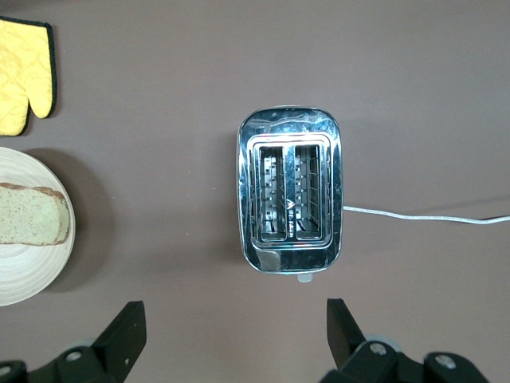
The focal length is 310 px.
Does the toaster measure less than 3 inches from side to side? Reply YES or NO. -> NO
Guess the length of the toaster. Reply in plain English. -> A ruler laid along the toaster would read about 9.7 inches.
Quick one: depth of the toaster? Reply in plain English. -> In camera coordinates, the toaster has a depth of 17.9 inches.
